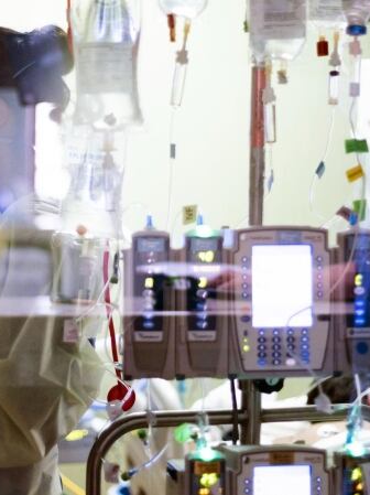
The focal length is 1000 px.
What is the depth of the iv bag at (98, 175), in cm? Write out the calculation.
Opposite edges: (93, 127), (88, 236)
Physical size ≈ 22.8 cm
Size in the image = √((93 - 88)² + (236 - 127)²) = 109 px
Distance from the camera = focal length × physical size / size in the image = 1000 × 22.8 / 109 = 209.2 cm
